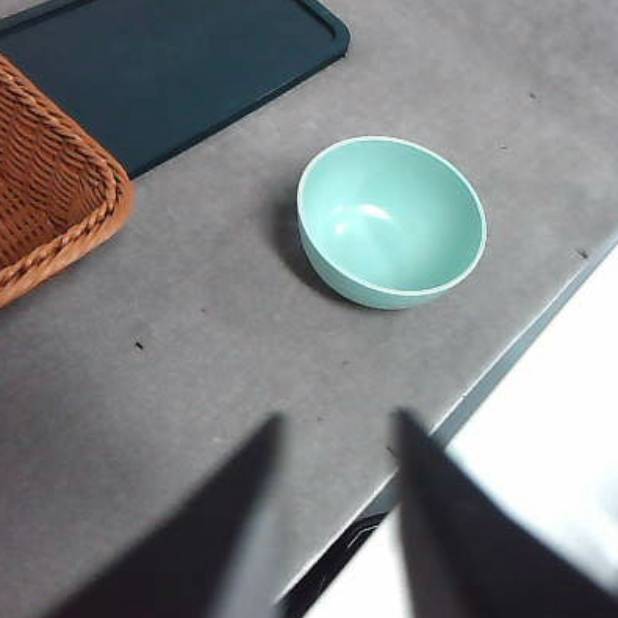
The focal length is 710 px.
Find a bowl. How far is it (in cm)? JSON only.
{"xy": [390, 216], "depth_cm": 48.7}
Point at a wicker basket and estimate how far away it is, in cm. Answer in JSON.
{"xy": [57, 196], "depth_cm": 42.2}
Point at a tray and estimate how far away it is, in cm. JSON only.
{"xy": [168, 49], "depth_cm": 53.9}
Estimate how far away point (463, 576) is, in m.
0.074
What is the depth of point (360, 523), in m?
0.389
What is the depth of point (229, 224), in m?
0.471
